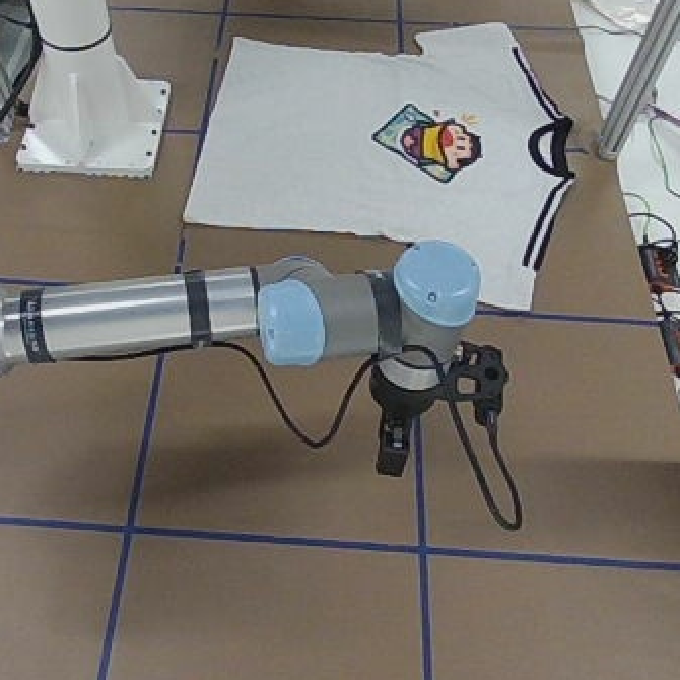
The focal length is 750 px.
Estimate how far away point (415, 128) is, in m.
1.484
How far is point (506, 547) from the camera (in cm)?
100.9
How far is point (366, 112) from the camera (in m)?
1.512
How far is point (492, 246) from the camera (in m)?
1.309
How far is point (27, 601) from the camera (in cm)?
96.8
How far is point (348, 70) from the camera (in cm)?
159.2
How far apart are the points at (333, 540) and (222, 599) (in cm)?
16.7
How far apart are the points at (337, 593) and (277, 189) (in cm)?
71.9
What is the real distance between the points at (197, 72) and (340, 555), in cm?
105.5
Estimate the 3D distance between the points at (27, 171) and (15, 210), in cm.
9.1
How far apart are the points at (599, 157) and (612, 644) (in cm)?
89.1
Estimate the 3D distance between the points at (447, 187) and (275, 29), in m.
0.589
